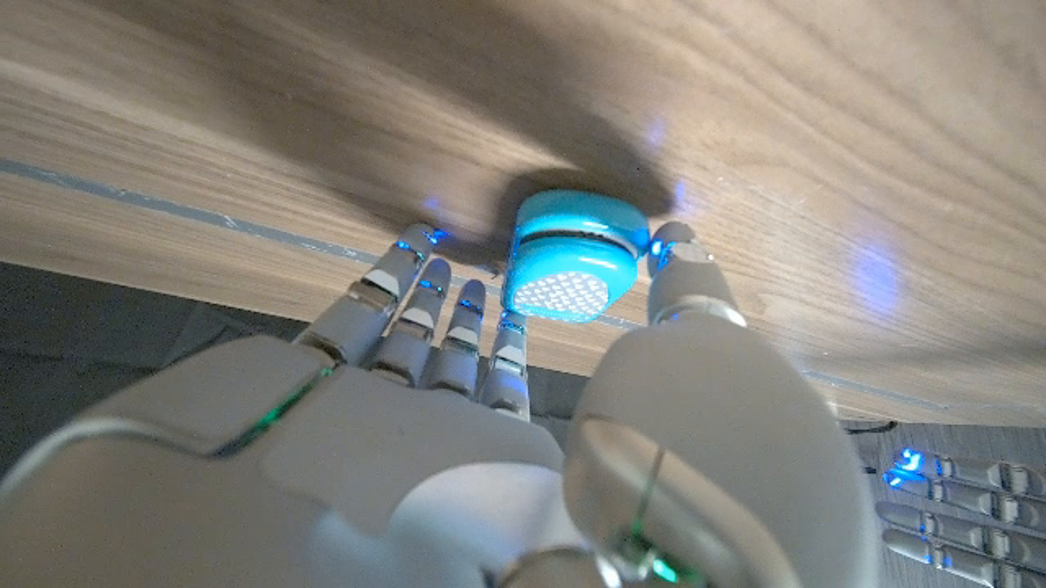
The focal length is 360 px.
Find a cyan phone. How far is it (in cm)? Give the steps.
Pixel: (564, 270)
Endpoints: (512, 245), (635, 268)
Size in pixels = sqrt((635 - 512)**2 + (268 - 245)**2) = 125 px
True size ~ 4.2 cm
Distance from the camera = focal length * true size / size in pixels = 360 * 4.2 / 125 = 12.1 cm
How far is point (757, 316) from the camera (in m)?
0.24
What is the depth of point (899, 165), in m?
0.11
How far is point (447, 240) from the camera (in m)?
0.19
